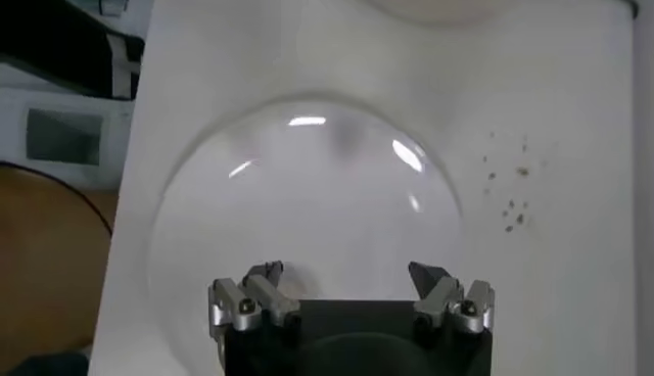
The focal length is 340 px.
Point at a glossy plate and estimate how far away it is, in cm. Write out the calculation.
Location: (310, 188)
Opposite edges: (148, 275), (434, 166)
Apparent size = √((434 - 148)² + (275 - 166)²) = 306 px
Actual size ≈ 30.5 cm
Depth = focal length · actual size / apparent size = 340 · 30.5 / 306 = 33.9 cm
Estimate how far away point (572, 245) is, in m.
0.400
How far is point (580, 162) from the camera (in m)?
0.413
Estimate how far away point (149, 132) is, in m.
0.349
